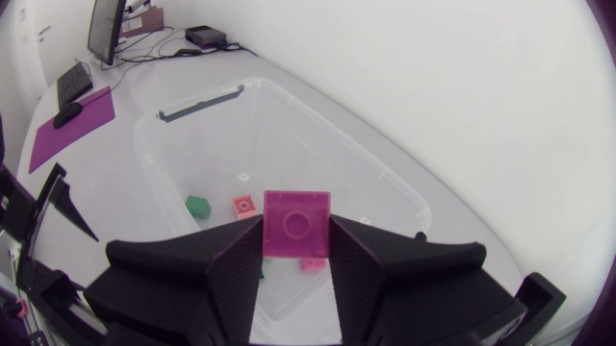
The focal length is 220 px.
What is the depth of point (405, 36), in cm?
40.2
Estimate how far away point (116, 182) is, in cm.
31.2
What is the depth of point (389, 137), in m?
0.564
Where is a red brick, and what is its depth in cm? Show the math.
Position in the image: (295, 223)
Endpoints: (295, 257), (297, 191)
Apparent size = √((297 - 295)² + (257 - 191)²) = 66 px
True size ≈ 3.1 cm
Distance from the camera = focal length × true size / apparent size = 220 × 3.1 / 66 = 10.3 cm
